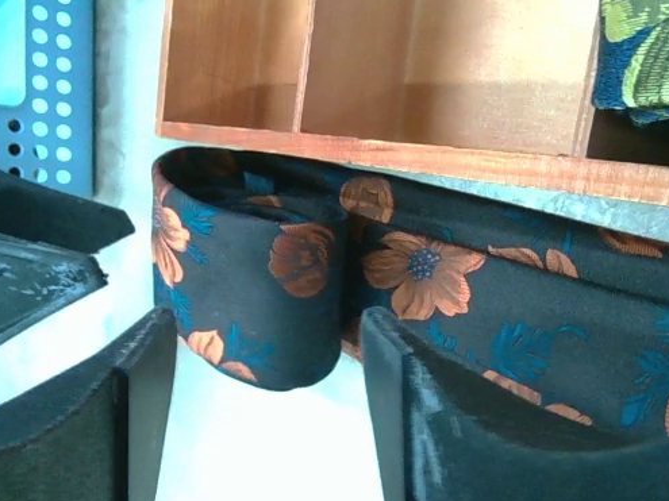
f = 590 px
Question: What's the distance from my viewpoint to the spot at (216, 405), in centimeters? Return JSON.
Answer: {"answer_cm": 29.2}

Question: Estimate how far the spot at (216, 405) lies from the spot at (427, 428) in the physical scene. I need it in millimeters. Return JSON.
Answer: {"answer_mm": 222}

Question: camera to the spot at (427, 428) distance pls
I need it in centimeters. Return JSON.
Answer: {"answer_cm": 8.9}

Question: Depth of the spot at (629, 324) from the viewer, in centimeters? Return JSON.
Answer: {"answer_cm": 14.9}

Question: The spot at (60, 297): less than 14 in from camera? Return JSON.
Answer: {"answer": true}

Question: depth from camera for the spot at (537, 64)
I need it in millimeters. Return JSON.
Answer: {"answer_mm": 172}

